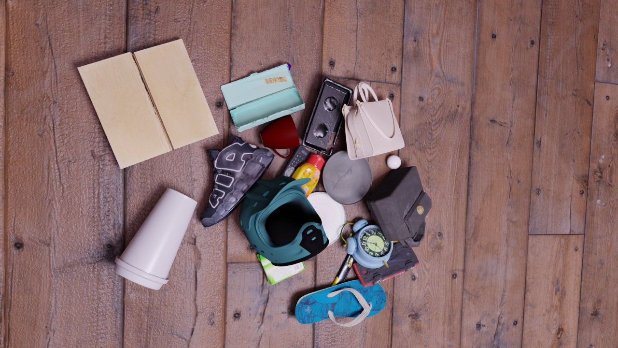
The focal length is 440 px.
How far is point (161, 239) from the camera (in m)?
0.993
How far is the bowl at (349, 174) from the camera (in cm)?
122.8
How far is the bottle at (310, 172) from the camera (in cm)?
119.5
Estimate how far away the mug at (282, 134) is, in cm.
115.8
